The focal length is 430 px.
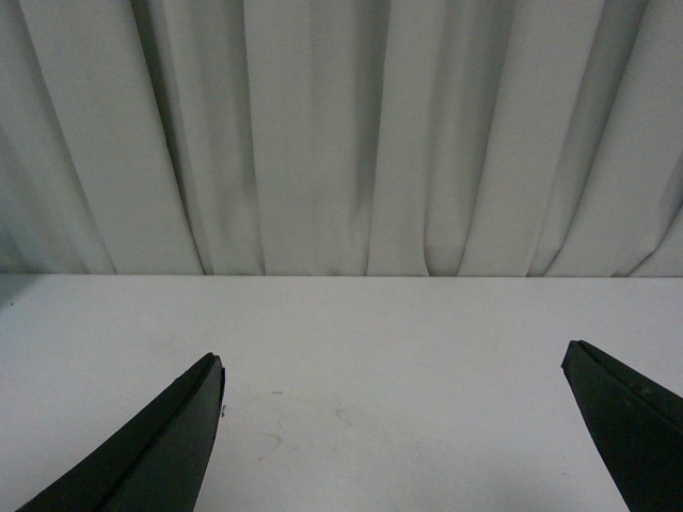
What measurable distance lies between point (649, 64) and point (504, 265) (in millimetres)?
266

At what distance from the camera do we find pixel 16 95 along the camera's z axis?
0.461 m

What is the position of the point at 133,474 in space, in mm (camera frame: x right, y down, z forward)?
(-32, 32, 64)

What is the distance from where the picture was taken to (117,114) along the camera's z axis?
458 mm

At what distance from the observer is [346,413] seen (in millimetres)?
401

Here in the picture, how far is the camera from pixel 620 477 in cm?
8.3

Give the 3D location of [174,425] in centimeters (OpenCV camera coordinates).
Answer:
(-3.0, 2.9, 7.5)

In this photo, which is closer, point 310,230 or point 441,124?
point 441,124

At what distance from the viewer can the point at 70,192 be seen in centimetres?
52.9

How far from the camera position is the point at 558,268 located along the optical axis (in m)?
0.576

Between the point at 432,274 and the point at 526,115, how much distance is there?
23.7 cm

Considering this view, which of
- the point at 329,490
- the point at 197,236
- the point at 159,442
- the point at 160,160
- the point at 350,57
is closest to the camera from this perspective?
the point at 159,442

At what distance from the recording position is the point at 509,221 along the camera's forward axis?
0.519 metres

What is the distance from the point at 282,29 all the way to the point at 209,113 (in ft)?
0.405

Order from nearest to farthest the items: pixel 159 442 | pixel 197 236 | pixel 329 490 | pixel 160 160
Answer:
pixel 159 442, pixel 329 490, pixel 160 160, pixel 197 236

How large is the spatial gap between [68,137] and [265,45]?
0.817ft

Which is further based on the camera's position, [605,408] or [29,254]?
[29,254]

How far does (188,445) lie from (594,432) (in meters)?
0.084

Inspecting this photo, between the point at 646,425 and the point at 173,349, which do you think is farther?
the point at 173,349

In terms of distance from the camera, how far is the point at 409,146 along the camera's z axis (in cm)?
46.4

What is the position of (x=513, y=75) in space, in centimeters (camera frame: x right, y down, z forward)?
(17.0, -18.4, 41.8)

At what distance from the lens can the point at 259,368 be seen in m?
0.452

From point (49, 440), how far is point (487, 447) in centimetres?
39.0
